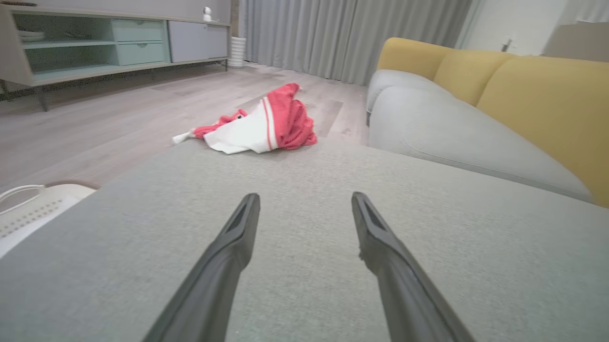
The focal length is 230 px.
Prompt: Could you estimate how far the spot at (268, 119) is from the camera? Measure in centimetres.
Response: 37.9

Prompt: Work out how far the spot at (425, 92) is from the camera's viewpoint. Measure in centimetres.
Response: 130.4

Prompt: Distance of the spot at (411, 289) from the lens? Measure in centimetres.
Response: 6.2

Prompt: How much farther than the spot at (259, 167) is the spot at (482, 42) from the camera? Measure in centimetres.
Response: 193.1

